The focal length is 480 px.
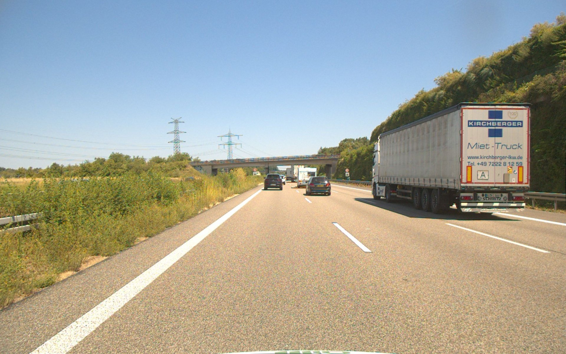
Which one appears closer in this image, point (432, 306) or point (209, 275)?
point (432, 306)

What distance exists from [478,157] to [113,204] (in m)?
11.7

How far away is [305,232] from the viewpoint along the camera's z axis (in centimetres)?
1275

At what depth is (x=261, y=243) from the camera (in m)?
10.7

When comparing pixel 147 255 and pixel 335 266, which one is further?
pixel 147 255

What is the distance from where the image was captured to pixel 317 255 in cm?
915

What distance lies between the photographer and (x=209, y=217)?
17.0m

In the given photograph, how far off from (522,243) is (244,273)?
6.91 m

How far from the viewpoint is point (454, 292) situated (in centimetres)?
631

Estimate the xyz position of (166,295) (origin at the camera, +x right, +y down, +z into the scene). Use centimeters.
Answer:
(-154, 146, 604)

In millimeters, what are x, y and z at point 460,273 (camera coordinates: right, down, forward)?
(2755, 1502, 7581)

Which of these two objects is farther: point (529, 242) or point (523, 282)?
point (529, 242)

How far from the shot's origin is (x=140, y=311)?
534 centimetres

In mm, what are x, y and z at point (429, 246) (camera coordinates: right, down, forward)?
(3106, 1501, 10398)

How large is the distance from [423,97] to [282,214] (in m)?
62.0

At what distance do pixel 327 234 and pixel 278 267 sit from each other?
179 inches

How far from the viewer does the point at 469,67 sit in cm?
5776

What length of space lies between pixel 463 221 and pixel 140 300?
1310cm

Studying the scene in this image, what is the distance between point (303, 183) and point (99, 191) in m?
47.4

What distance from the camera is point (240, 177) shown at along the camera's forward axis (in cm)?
4886

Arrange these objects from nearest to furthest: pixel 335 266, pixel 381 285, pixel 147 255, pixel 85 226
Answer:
pixel 381 285, pixel 335 266, pixel 147 255, pixel 85 226

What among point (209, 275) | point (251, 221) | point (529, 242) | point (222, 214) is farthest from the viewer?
point (222, 214)

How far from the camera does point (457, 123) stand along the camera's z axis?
57.2ft
